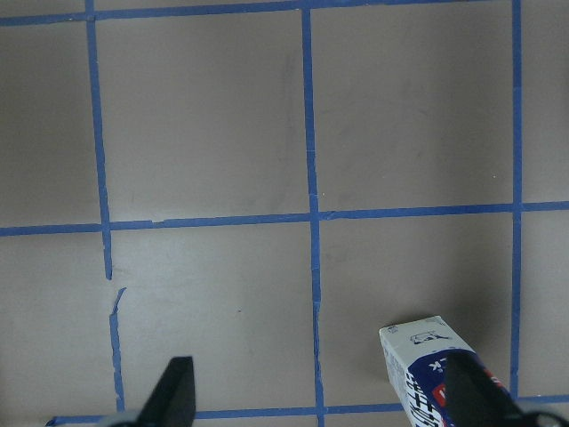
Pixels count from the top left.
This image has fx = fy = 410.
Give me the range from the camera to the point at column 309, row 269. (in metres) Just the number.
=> 0.490
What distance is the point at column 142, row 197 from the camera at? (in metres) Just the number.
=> 0.482
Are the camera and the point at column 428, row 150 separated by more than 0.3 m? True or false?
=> True
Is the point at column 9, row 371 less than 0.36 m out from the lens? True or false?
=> False
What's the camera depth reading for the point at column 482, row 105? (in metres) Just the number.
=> 0.470
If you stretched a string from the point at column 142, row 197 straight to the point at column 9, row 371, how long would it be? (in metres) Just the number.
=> 0.276
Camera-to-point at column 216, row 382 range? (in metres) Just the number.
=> 0.505
